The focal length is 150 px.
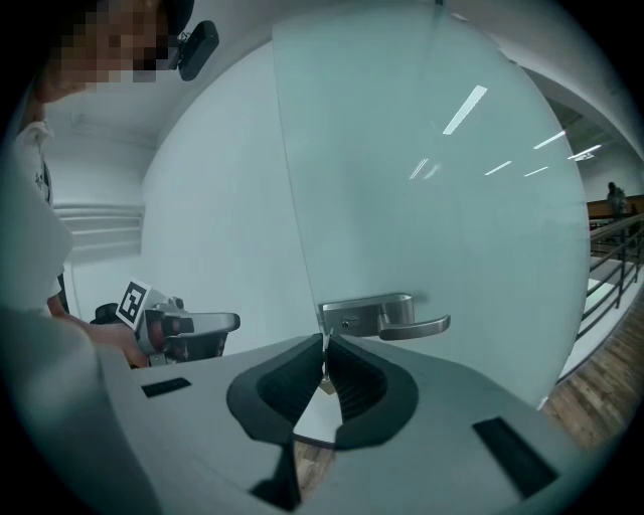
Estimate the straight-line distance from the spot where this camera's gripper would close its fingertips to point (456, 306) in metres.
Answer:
0.300

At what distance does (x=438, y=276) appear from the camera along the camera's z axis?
0.252 m

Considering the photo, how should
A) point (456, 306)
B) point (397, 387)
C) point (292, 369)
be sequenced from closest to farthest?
point (397, 387)
point (292, 369)
point (456, 306)

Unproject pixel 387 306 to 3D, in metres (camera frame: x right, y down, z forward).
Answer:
(0.117, 0.089, 0.259)

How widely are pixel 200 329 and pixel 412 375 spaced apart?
21.4 cm

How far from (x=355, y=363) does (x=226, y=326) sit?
0.566 ft

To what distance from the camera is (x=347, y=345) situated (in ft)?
0.274

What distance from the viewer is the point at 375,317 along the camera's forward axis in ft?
0.861

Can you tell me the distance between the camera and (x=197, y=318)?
148 millimetres

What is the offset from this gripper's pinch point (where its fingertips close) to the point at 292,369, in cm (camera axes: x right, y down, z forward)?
(-0.9, 0.4, -4.0)

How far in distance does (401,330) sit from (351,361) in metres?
0.177

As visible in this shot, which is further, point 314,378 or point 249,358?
point 314,378

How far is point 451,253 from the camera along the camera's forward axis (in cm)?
24.2

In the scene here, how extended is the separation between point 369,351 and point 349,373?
0.021 meters

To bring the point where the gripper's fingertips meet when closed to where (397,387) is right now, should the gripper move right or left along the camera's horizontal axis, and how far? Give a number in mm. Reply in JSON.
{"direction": "right", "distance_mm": 35}

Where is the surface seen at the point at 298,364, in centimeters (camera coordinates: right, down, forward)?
(-1.4, 5.8, 7.1)

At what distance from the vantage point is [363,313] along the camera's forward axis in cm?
27.1

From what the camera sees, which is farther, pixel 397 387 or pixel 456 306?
pixel 456 306

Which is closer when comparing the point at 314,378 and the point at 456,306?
the point at 314,378

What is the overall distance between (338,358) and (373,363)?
0.117ft

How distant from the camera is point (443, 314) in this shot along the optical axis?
24.4cm

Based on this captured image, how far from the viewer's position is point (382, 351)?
71mm

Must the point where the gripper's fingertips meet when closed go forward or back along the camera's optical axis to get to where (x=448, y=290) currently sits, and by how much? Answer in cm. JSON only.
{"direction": "forward", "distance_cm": 13.7}

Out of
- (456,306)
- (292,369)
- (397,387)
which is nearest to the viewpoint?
(397,387)

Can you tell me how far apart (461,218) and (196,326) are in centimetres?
46.2

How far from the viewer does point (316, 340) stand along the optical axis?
0.311 feet

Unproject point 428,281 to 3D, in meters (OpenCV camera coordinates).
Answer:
(0.202, 0.045, 0.259)
